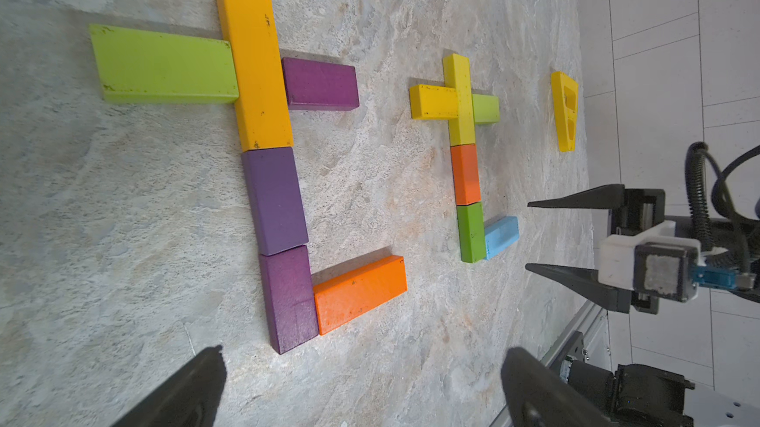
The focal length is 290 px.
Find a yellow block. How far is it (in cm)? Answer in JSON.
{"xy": [244, 4], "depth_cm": 16.9}
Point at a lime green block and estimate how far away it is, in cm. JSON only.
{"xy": [154, 67], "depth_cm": 14.2}
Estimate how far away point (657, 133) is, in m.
0.607
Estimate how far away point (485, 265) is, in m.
0.355
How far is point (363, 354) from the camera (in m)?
0.235
